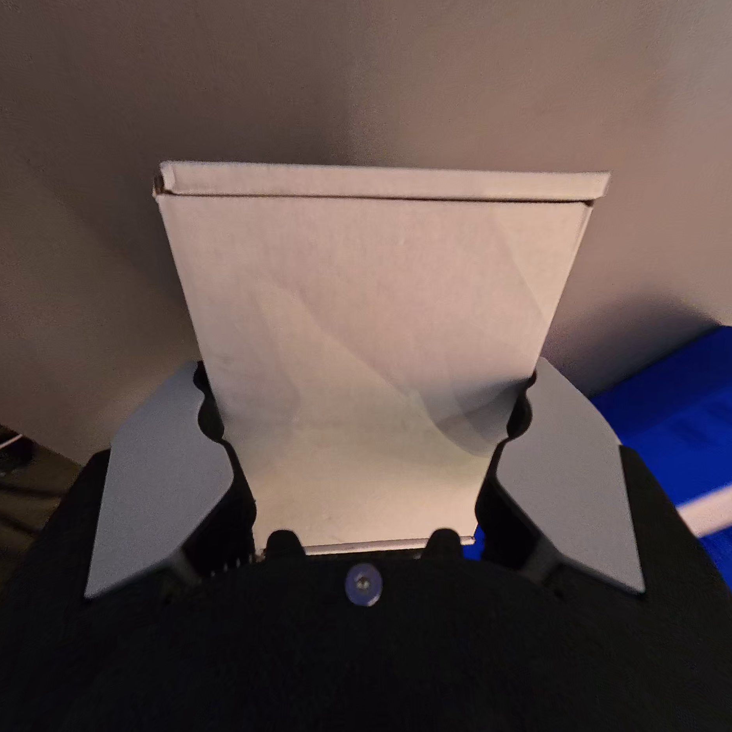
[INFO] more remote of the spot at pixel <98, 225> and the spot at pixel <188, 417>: the spot at pixel <98, 225>
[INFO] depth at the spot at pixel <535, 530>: 61 mm
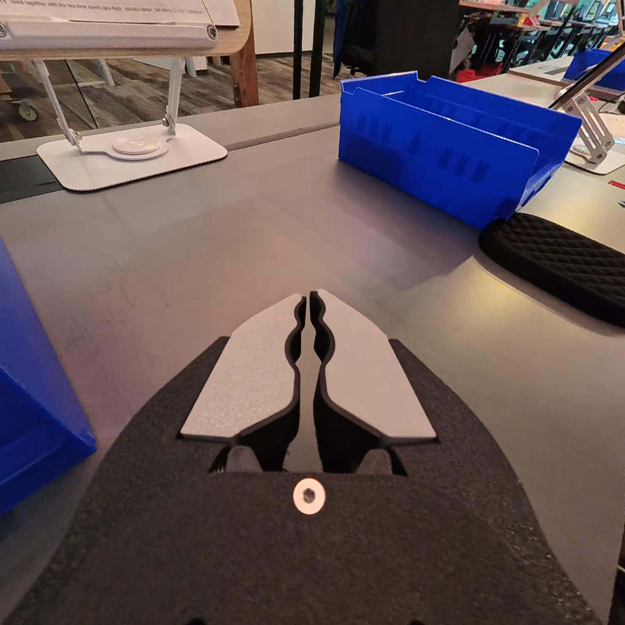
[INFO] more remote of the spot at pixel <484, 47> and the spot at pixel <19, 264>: the spot at pixel <484, 47>
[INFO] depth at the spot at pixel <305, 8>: 4177 mm
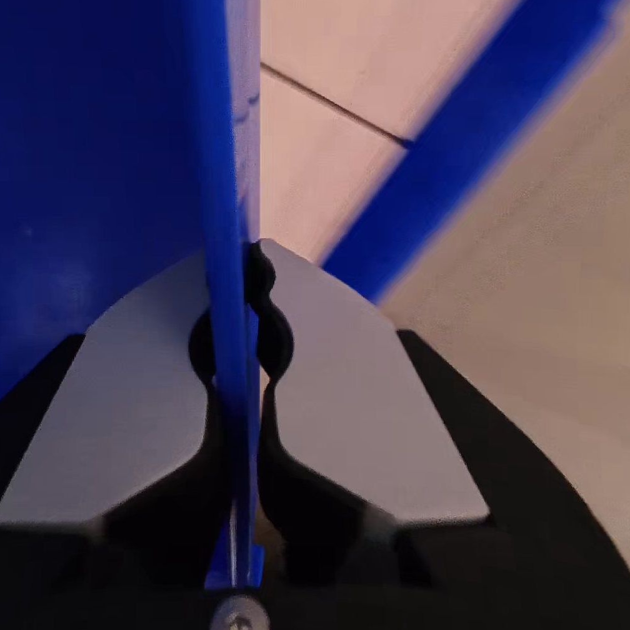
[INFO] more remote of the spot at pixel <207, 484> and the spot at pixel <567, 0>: the spot at pixel <567, 0>
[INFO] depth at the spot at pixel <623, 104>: 344 mm
